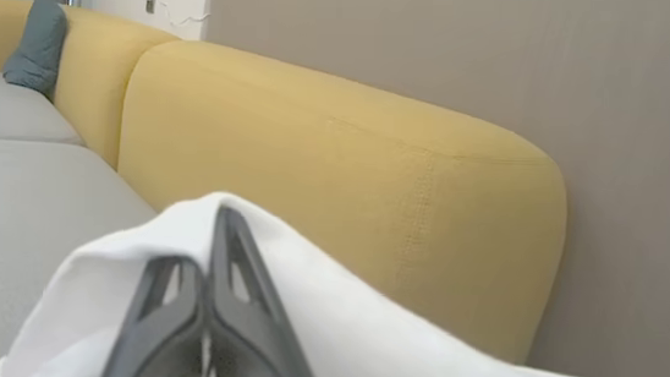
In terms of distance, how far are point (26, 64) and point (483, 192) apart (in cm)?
203.0

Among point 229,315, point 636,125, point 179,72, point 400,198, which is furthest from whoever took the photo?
point 179,72

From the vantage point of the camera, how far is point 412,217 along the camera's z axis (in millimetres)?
749

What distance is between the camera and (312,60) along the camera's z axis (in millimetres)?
1433

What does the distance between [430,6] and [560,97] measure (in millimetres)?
316

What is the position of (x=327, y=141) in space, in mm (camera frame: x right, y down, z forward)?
(-13, -67, 873)

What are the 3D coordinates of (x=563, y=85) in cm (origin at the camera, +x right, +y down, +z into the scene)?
(32.3, -15.0, 94.6)

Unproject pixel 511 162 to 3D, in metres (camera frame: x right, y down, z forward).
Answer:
(0.215, -0.033, 0.808)

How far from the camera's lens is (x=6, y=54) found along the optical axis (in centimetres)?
236.8

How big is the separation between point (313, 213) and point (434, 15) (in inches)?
19.31

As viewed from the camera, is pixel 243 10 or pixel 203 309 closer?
pixel 203 309

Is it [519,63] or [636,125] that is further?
[519,63]

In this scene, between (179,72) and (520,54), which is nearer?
(520,54)

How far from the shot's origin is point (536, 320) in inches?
36.01

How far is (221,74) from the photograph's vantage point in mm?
1188

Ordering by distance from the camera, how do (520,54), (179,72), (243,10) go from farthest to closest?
1. (243,10)
2. (179,72)
3. (520,54)

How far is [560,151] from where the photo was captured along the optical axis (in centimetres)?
94.9

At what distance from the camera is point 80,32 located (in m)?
2.01

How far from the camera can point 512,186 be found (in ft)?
2.62

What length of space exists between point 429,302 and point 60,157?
3.396ft

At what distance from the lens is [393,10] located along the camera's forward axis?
1.22 m

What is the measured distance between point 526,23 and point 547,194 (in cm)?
30.3

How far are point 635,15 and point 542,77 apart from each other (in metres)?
0.15
